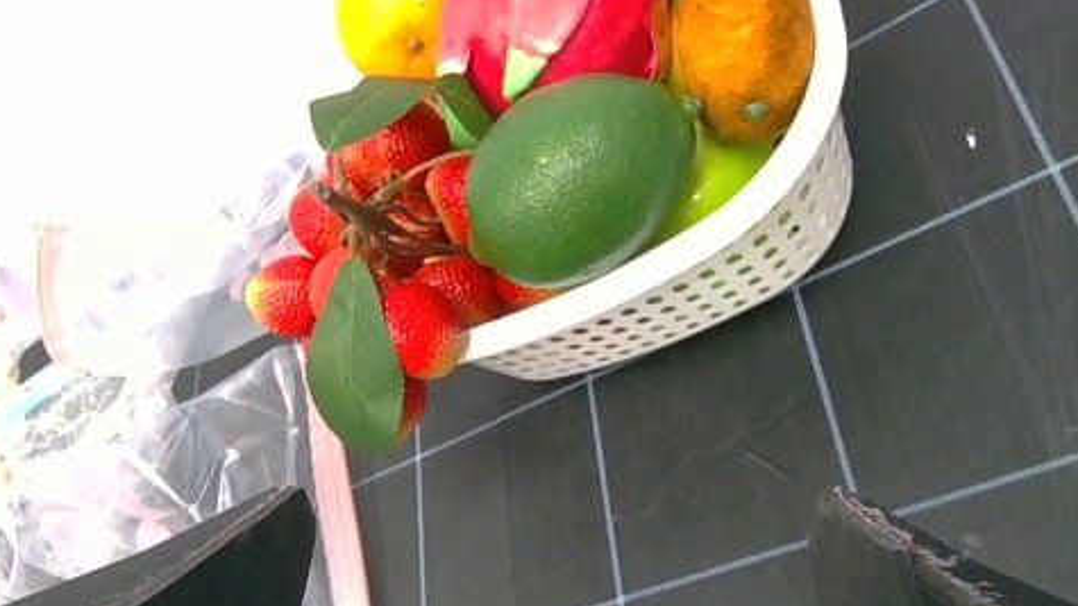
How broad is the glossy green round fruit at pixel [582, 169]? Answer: 7.4 cm
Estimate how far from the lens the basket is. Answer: 32.4 cm
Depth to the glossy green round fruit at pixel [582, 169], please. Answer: 28.0 cm
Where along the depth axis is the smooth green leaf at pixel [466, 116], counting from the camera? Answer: 33.7 cm
